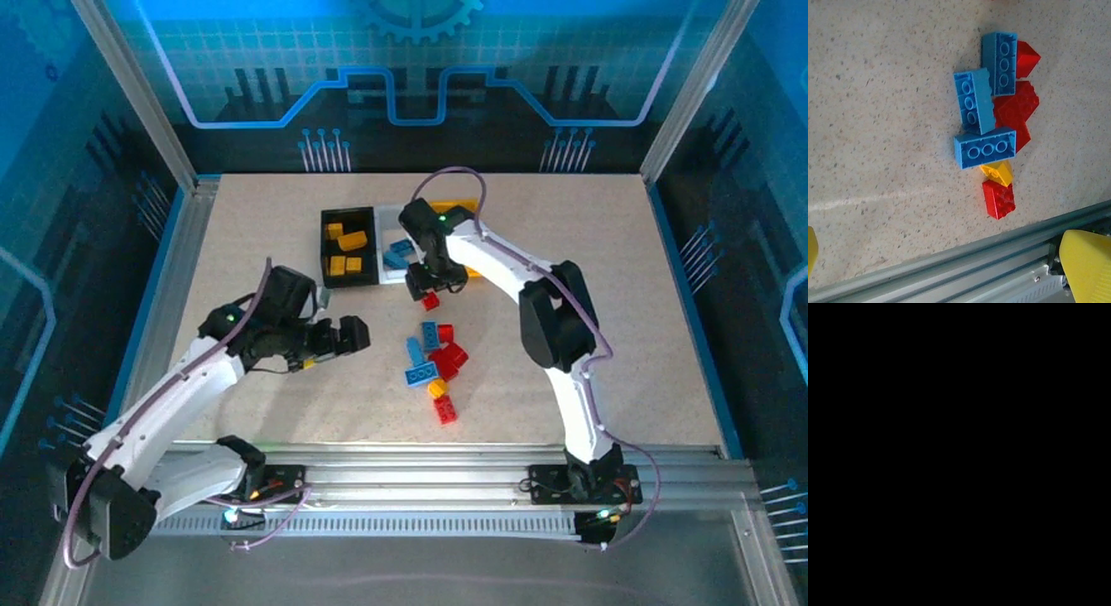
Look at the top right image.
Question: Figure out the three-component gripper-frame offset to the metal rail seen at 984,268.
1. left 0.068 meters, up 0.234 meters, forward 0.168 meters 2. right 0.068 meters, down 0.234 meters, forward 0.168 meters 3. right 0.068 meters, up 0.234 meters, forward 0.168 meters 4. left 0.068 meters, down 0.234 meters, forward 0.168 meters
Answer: 2

